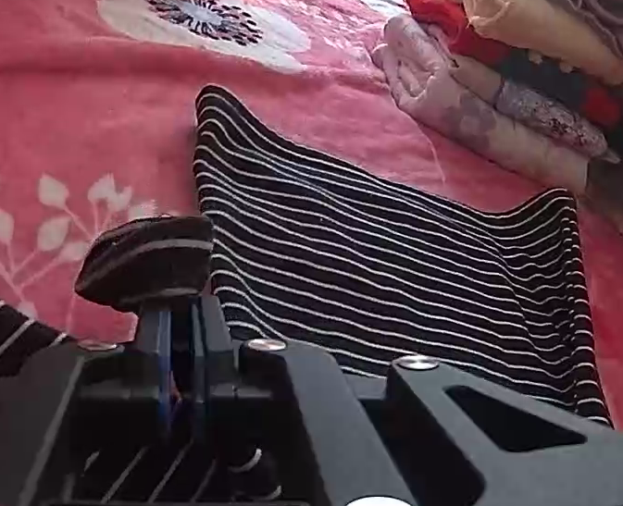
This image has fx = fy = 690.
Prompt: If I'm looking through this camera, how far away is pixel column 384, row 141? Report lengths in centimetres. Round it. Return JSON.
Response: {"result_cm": 50}

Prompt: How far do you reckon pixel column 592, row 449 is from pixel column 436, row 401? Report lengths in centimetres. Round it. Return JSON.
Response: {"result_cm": 2}

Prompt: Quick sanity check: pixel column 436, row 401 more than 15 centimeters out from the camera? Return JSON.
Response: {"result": false}

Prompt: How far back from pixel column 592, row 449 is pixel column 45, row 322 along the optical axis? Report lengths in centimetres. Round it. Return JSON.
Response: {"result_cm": 16}

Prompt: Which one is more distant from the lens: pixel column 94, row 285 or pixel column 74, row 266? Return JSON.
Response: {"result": "pixel column 74, row 266"}

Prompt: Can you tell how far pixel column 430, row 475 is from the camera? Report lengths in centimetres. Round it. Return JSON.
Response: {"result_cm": 8}

